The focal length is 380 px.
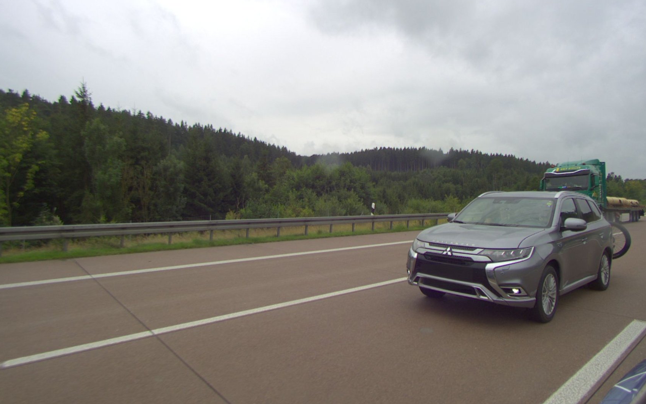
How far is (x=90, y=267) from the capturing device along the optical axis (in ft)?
25.8

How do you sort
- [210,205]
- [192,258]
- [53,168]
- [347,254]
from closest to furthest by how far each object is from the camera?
1. [192,258]
2. [347,254]
3. [53,168]
4. [210,205]

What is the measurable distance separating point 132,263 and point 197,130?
48.0m

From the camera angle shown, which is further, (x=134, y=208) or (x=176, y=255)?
(x=134, y=208)

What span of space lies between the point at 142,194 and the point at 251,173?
1361 cm

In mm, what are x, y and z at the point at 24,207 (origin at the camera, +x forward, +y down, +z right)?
(37710, 481, -29830)

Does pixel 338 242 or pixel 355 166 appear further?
pixel 355 166

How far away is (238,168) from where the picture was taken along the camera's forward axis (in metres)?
57.1

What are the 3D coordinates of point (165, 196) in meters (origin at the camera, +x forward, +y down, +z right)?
(40.74, -0.60, -16.93)

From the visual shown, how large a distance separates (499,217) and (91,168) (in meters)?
40.0

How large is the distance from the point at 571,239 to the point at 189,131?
53700 millimetres

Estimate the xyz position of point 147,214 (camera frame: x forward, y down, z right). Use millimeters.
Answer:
(39481, 1244, -18362)

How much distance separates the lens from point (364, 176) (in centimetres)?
4393

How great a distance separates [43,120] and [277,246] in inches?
1533

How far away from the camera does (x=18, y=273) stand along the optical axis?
7.28 meters

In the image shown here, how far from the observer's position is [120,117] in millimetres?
42783

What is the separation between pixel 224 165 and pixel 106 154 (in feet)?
61.1

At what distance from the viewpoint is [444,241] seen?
17.5 feet

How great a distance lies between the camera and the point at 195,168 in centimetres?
5032

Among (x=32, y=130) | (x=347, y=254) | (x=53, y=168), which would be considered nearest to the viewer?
(x=347, y=254)

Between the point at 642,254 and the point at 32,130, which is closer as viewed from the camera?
the point at 642,254

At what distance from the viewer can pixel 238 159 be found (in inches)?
2232

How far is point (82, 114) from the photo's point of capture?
37.5 m
